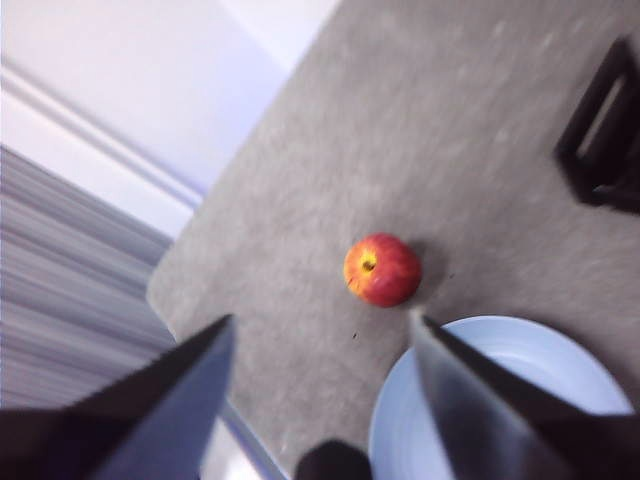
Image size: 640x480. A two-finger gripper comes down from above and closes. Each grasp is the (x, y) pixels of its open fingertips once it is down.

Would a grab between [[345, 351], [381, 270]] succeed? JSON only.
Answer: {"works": false, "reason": "finger_hits_object"}

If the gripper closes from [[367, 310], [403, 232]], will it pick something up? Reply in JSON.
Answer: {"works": true}

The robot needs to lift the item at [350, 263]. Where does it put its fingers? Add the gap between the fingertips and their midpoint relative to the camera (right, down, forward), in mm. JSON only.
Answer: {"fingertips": [[357, 306], [410, 235]], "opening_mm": 90, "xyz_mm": [57, 33, 456]}

